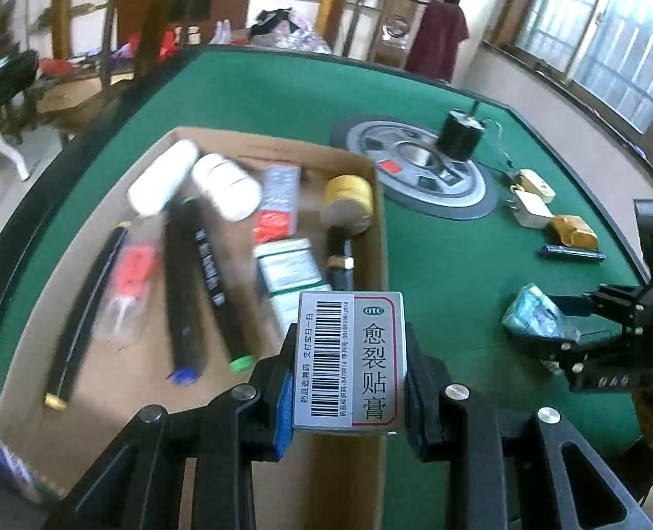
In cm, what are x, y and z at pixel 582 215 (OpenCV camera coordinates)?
(43.6, -8.3, 40.3)

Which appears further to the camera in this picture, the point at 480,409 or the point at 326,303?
the point at 326,303

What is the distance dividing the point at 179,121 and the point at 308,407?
1.245ft

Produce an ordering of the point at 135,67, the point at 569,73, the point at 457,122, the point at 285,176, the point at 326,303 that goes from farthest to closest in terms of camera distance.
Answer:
1. the point at 569,73
2. the point at 135,67
3. the point at 457,122
4. the point at 285,176
5. the point at 326,303

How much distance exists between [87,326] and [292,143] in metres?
0.221

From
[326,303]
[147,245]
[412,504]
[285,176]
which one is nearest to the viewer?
[326,303]

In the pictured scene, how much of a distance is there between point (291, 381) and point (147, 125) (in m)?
0.377

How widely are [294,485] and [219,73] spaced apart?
58.2 cm

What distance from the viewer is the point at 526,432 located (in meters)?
0.061

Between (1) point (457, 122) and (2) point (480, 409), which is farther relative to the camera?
(1) point (457, 122)

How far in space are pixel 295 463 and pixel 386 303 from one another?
0.358ft

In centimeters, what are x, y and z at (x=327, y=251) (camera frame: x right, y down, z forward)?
(0.1, -1.0, 23.8)

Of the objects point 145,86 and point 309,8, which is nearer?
point 145,86

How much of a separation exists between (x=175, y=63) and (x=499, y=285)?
65.1cm

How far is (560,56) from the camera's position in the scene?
45.42 inches

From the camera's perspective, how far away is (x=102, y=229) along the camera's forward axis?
0.187 m

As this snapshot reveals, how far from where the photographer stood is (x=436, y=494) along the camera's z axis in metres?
0.143

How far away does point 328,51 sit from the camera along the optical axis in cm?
170.1

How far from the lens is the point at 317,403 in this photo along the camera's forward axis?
0.087 meters

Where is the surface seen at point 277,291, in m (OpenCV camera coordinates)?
(-0.026, 0.015, 0.169)

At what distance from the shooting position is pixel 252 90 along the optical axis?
422 mm

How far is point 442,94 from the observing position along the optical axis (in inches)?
23.91

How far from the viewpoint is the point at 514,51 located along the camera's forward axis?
1.379 metres
